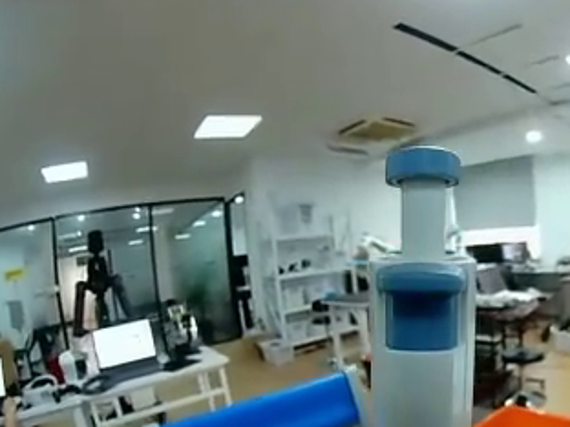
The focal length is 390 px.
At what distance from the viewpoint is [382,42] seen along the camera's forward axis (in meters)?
2.500

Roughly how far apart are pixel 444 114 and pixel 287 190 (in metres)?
2.269

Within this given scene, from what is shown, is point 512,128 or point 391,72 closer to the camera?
point 391,72

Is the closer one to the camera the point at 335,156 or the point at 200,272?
the point at 335,156

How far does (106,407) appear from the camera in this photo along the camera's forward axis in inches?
84.90

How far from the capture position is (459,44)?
241.3 cm

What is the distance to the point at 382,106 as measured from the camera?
370.8 cm

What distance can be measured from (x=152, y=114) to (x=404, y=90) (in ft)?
7.462

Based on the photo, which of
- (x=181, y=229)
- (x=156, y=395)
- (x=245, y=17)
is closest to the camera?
(x=245, y=17)

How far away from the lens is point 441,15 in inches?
82.36

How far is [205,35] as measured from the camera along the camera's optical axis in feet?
7.598

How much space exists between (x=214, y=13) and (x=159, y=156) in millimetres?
2832

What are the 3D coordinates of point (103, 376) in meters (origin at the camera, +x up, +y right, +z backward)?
(-0.718, -0.990, -1.721)

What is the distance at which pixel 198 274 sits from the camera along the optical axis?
19.748 ft

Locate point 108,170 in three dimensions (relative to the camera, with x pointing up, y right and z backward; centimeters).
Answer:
(68.6, -235.7, -475.6)

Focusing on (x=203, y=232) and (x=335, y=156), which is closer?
(x=335, y=156)

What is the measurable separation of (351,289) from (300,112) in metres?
2.705

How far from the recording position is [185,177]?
19.162ft

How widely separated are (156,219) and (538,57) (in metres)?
5.341

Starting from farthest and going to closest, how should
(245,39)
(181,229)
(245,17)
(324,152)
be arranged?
1. (181,229)
2. (324,152)
3. (245,39)
4. (245,17)

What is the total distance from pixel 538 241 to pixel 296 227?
348.9 cm

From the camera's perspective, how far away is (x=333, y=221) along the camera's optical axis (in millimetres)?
5435

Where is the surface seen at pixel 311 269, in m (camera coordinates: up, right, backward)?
(-0.717, 0.344, -4.979)
